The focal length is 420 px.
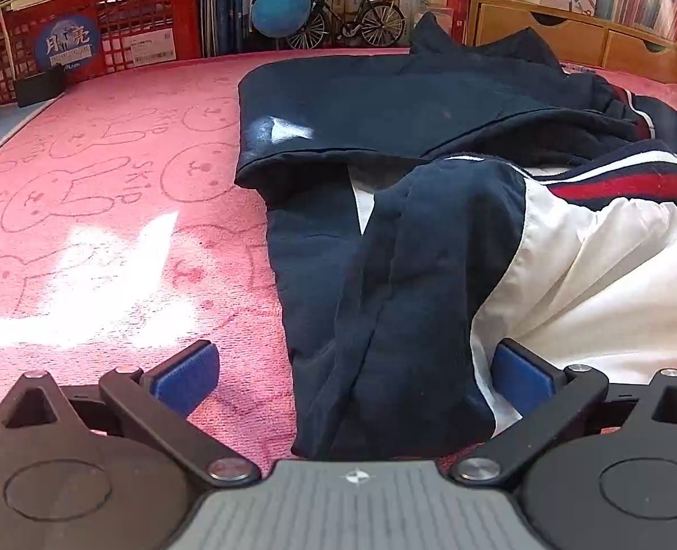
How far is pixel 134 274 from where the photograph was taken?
19.5cm

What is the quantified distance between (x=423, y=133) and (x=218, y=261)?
0.464 feet

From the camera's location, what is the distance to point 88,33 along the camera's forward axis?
1.320 ft

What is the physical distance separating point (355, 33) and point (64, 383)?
524mm

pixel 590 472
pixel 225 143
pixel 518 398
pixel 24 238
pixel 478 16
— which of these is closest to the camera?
pixel 590 472

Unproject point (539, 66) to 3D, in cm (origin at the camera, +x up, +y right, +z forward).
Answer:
(21.1, 20.5, 36.0)

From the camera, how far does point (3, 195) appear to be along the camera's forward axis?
0.25 meters

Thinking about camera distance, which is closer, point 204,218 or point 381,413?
point 381,413

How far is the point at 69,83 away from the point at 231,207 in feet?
1.36

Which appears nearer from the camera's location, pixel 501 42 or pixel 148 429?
pixel 148 429

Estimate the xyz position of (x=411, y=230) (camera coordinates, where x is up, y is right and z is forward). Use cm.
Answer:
(1.4, 2.3, 13.4)

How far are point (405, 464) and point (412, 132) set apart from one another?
21.8 centimetres

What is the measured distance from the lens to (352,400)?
0.13 meters

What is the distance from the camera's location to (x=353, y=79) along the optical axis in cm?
31.4

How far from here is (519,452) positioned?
6.4cm

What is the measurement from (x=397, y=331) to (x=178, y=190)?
0.18 meters

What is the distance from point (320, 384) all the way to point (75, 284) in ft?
0.46

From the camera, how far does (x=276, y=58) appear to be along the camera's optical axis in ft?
1.47

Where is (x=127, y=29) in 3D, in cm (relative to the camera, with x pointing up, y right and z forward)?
(29.6, -26.6, 41.2)

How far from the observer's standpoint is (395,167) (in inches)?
9.13

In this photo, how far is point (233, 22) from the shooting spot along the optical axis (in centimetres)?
44.5

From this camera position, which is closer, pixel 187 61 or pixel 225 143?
pixel 225 143

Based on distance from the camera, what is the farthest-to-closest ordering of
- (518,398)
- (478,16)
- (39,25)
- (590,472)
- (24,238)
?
1. (478,16)
2. (39,25)
3. (24,238)
4. (518,398)
5. (590,472)
